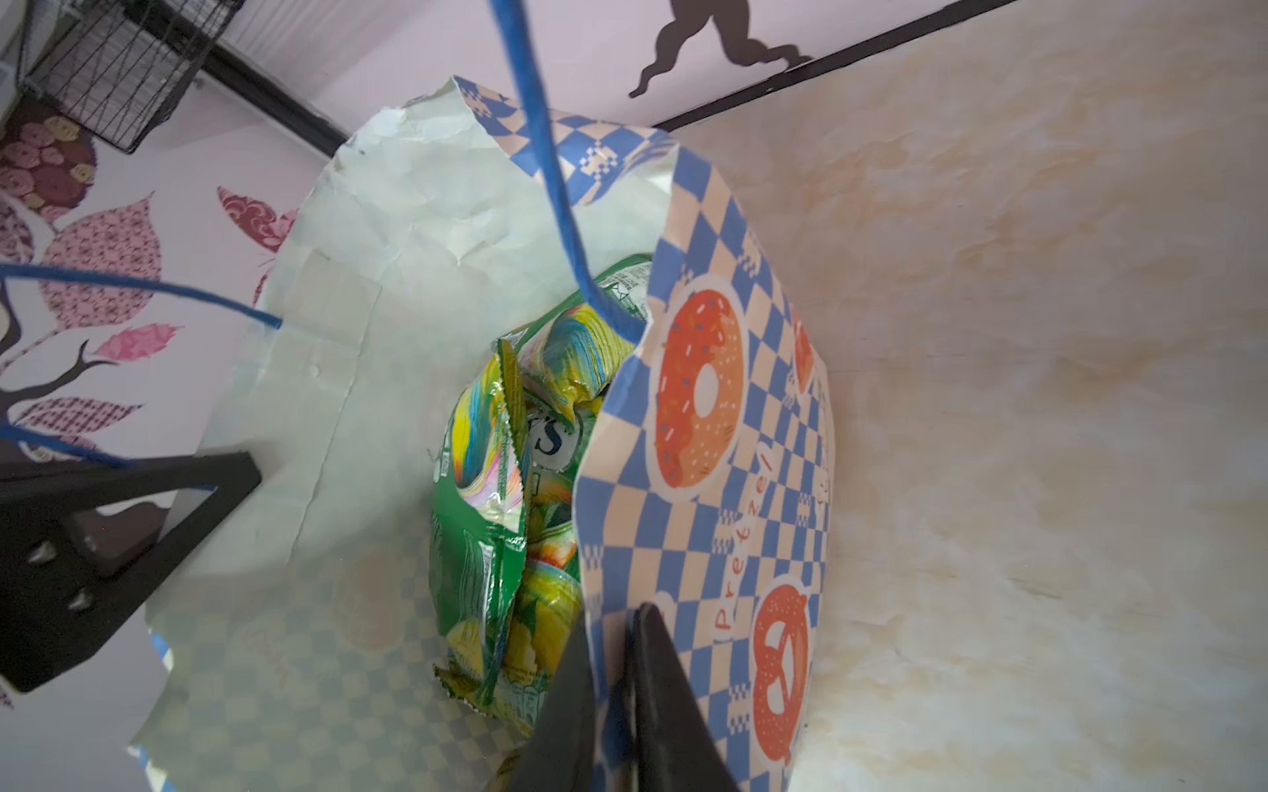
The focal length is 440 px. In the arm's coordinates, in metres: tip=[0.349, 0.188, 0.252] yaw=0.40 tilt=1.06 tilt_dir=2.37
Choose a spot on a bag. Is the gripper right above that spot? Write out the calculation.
Bag: pixel (420, 259)
Where the gripper would land: (838, 629)
Offset right in the picture ≈ -0.148 m
Offset up in the picture ≈ 0.174 m
Picture right, in the arm's axes = (cos(yaw), sin(yaw)) = (cos(0.40), sin(0.40)) = (0.921, 0.389)
Picture up, in the arm's axes = (-sin(yaw), cos(yaw)) = (-0.389, 0.921)
Move = offset right × picture right + offset up × picture up = -0.148 × (0.921, 0.389) + 0.174 × (-0.389, 0.921) = (-0.204, 0.103) m
Goal = tip + move = (0.349, 0.188) + (-0.204, 0.103) = (0.145, 0.291) m
Distance to move = √((-0.204)² + 0.103²) = 0.229 m
Lined up (within 0.02 m)? 0.229 ≥ 0.02, so no
